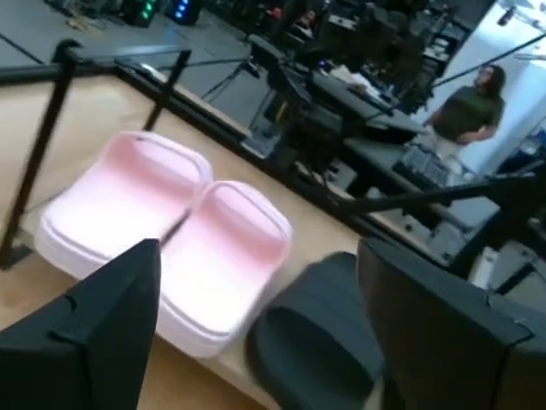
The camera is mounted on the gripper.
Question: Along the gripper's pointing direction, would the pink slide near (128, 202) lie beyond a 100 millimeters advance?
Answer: yes

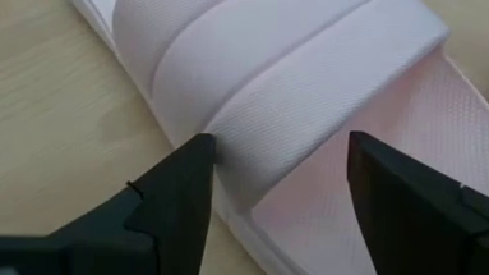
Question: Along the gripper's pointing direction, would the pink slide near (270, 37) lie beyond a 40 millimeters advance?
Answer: no

